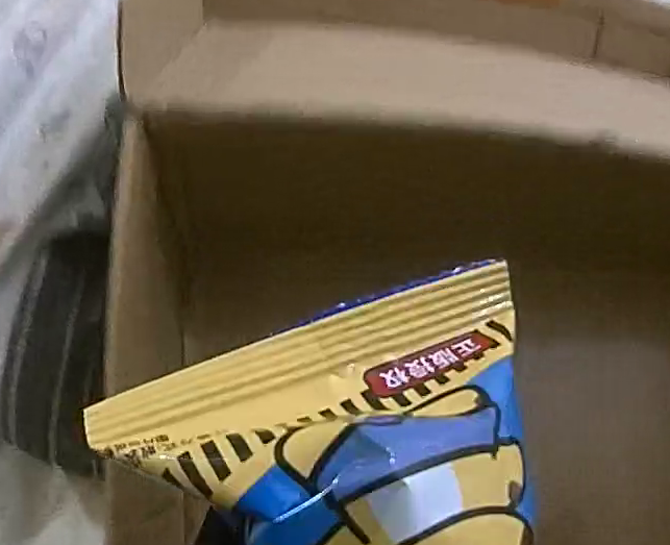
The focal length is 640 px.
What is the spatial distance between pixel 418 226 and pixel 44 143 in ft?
0.611

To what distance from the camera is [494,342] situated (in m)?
0.101

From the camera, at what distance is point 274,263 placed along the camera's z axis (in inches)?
9.65

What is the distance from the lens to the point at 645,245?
236 millimetres

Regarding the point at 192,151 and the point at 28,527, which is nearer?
the point at 192,151

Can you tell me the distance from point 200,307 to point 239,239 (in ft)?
0.102

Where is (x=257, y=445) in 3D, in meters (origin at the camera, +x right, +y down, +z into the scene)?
(-0.011, 0.025, 0.090)

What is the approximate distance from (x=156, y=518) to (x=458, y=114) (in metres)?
0.128

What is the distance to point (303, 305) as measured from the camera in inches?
9.60

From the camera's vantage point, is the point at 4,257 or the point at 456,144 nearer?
the point at 456,144

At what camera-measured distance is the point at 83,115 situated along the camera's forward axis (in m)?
0.293

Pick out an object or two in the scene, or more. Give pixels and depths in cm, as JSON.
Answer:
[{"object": "open cardboard box", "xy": [565, 177], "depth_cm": 18.3}]

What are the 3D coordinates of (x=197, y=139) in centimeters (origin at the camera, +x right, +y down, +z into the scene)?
(-3.5, -3.4, 16.0)

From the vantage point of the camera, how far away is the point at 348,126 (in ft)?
0.516

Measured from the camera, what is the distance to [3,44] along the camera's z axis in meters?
0.285

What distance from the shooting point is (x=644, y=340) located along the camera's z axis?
25.8 centimetres

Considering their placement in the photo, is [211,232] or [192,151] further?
[211,232]

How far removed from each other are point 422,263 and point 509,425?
6.35 inches
